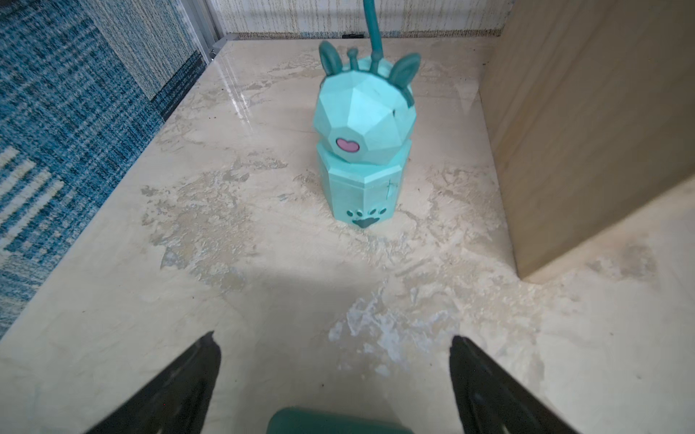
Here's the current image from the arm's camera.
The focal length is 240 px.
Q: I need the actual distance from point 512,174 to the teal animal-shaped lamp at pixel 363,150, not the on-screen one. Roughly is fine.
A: around 120 mm
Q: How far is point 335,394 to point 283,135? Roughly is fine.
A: around 212 mm
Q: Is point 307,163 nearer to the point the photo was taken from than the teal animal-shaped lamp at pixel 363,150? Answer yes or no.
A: no
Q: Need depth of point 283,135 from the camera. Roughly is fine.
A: around 251 mm
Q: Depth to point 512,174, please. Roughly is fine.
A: around 174 mm
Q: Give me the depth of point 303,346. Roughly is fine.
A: around 144 mm
